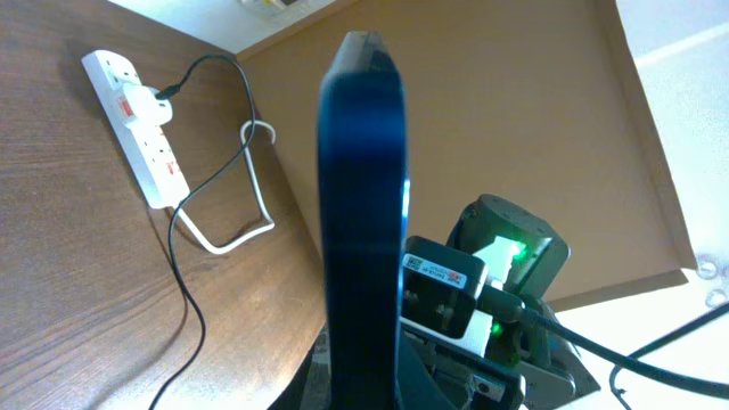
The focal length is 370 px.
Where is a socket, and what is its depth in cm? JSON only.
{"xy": [109, 68], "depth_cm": 46.1}
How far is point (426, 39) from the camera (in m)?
0.812
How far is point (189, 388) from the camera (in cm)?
43.5
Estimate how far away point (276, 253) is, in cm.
74.7
